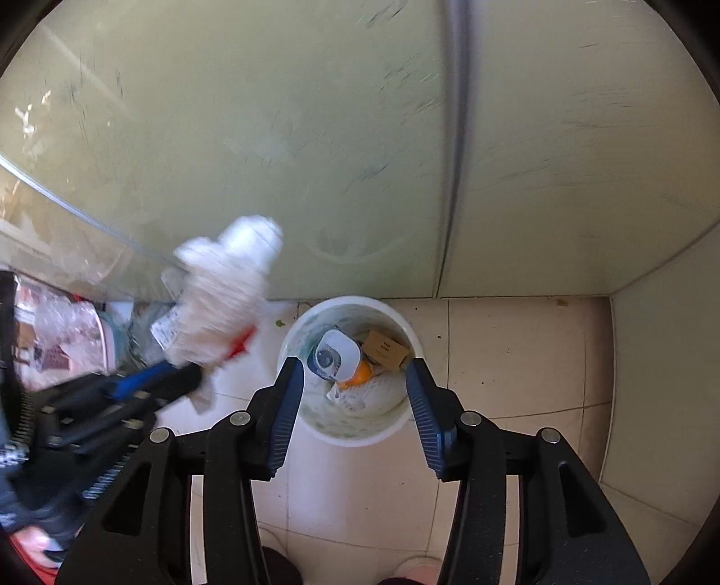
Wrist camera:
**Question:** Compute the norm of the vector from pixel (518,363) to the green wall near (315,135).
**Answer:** roughly 446 millimeters

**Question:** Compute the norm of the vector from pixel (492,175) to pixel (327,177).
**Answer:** roughly 103 millimeters

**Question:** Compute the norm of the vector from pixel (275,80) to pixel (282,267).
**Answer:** roughly 246 millimeters

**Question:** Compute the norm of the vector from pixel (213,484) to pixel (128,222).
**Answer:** roughly 276 millimeters

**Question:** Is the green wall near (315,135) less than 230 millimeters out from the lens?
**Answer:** yes

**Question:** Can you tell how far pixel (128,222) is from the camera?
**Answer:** roughly 204 millimeters

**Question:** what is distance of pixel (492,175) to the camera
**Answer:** roughly 142 millimeters

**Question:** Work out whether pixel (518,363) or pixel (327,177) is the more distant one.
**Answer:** pixel (518,363)

